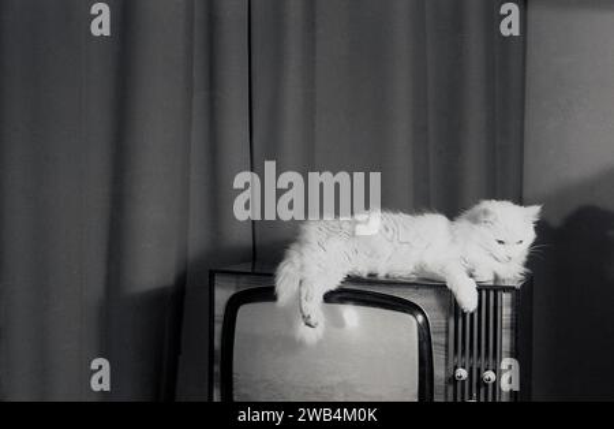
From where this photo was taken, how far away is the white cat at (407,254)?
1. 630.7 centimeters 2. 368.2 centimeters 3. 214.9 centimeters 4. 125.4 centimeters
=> 3
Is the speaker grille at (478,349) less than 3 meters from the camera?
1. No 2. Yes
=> 2
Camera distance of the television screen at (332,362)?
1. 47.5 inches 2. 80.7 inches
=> 2
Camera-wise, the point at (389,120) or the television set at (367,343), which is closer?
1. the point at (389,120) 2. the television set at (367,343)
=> 2
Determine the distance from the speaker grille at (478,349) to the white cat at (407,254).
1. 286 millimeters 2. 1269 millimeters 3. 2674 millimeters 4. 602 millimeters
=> 1
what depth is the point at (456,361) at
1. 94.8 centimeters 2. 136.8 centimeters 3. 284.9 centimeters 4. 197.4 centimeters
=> 4
